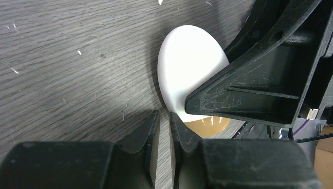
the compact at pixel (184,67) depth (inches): 5.2
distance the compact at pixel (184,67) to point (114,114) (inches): 2.6
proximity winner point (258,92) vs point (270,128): point (258,92)
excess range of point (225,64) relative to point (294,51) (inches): 1.1
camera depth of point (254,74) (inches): 4.8
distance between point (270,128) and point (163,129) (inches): 9.4
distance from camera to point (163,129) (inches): 6.3
